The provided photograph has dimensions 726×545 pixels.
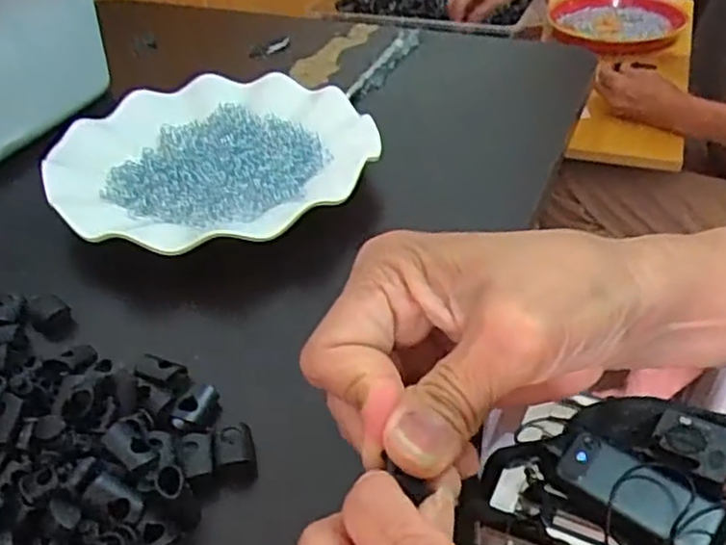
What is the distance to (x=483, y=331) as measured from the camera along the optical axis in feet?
0.643

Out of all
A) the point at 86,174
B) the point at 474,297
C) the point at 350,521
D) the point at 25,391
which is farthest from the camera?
the point at 86,174

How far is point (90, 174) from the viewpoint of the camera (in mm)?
411

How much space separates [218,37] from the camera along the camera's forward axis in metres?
0.571

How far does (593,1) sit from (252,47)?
85.8cm

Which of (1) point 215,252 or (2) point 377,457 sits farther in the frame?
(1) point 215,252

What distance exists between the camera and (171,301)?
36.4 cm

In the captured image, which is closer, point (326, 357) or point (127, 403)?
point (326, 357)

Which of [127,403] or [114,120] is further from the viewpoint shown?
[114,120]

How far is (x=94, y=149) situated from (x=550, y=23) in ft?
2.829

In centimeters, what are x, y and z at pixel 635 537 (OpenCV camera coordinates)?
(26.2, 25.6, 68.2)

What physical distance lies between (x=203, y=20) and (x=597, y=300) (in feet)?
1.620

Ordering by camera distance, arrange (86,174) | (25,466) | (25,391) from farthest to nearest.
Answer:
(86,174) → (25,391) → (25,466)

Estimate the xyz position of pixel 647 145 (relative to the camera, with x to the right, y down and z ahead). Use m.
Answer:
(0.348, -0.155, 0.866)

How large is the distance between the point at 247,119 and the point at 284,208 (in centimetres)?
10.4

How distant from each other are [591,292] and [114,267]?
241 mm

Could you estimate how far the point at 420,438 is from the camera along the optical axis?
0.627ft

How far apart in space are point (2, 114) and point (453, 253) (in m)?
0.494

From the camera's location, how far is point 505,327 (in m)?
0.197

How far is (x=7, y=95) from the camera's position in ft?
1.839

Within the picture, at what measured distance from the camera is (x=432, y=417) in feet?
0.657

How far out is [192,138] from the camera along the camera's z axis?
443 millimetres

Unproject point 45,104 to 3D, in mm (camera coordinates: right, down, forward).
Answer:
(-250, -133, 557)
